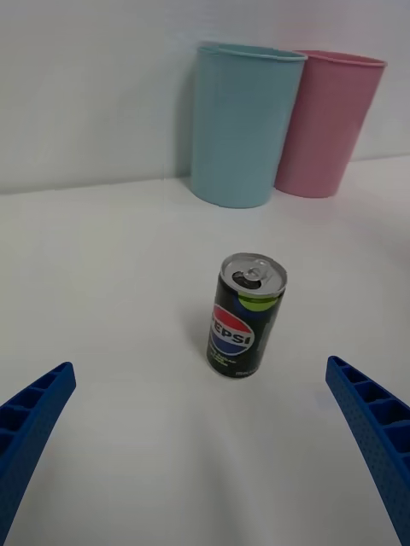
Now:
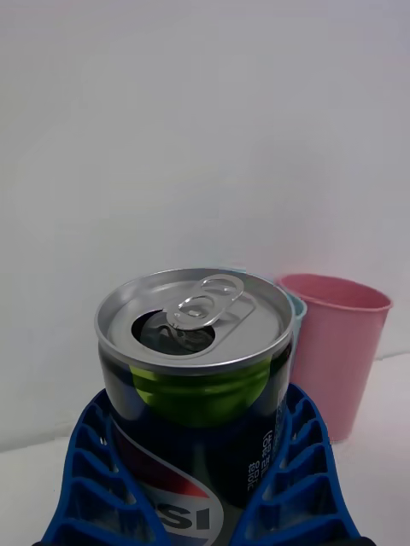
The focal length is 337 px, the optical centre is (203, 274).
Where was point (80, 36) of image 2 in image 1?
out of view
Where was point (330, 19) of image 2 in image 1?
out of view
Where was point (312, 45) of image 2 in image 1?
out of view
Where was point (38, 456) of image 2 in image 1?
[93, 192]
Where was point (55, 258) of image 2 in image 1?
[88, 3]
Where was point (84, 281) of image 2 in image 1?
[114, 33]
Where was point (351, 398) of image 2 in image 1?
[339, 156]
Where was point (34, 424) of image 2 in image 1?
[86, 170]
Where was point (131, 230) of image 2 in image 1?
out of view
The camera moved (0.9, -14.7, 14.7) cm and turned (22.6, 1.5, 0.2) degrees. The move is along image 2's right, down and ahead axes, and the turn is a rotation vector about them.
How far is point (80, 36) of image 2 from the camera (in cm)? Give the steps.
Match in image 1: out of view, so can't triangulate
Estimated depth ≈ 35.4 cm
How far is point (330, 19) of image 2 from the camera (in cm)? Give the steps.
Match in image 1: out of view, so can't triangulate
Estimated depth ≈ 48.4 cm
